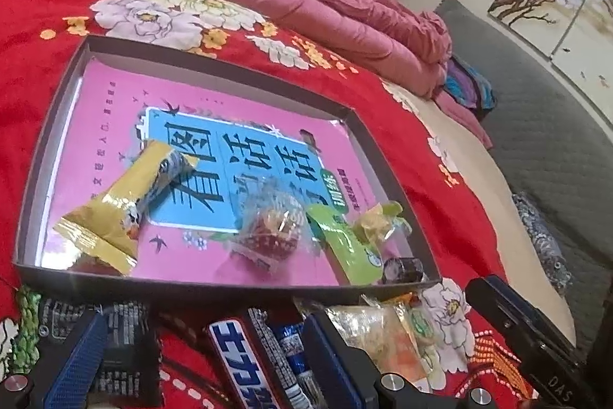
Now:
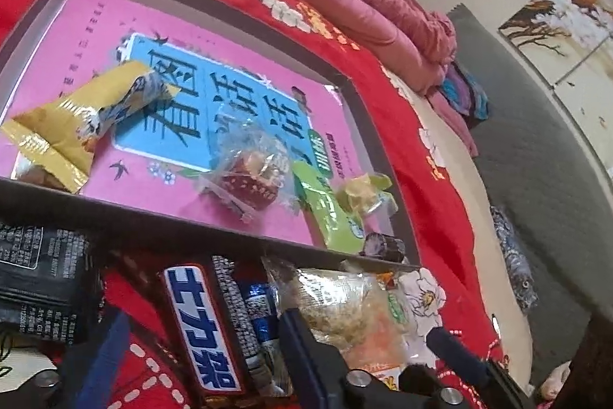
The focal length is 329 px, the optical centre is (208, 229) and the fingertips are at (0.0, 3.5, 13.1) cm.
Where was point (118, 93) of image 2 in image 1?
[149, 182]
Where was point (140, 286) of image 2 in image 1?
[190, 341]
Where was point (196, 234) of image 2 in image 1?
[232, 293]
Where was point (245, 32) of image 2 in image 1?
[248, 85]
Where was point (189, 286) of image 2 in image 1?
[232, 337]
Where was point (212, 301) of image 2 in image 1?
[252, 347]
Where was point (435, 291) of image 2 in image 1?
[459, 299]
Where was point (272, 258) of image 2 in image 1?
[301, 300]
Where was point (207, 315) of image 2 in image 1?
[249, 358]
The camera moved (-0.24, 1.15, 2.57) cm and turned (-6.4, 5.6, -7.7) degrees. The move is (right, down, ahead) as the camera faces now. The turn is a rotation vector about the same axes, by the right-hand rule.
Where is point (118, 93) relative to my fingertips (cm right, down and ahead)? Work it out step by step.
Match in image 1: (149, 182)
Lens distortion: too large to triangulate
Depth ≈ 12.8 cm
Right of the camera ≈ -3.8 cm
Down from the camera ≈ -5.8 cm
Offset = (right, down, depth) - fingertips = (-3.8, -5.8, 12.8) - (0.0, 3.5, 13.1) = (-3.8, -9.3, -0.3) cm
Would the fingertips close on that exact spot? no
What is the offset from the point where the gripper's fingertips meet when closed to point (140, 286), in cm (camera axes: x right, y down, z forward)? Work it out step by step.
Match in image 1: (190, 341)
Lens distortion: too large to triangulate
Depth ≈ 13.7 cm
Right of the camera = (x - centre x) × depth / focal length = (140 - 208) × 13.7 / 329 = -2.8 cm
Down from the camera = (y - centre y) × depth / focal length = (286 - 229) × 13.7 / 329 = 2.4 cm
Offset = (right, down, depth) - fingertips = (-2.8, 2.4, 13.7) - (0.0, 3.5, 13.1) = (-2.8, -1.1, 0.6) cm
Would the fingertips close on that exact spot? maybe
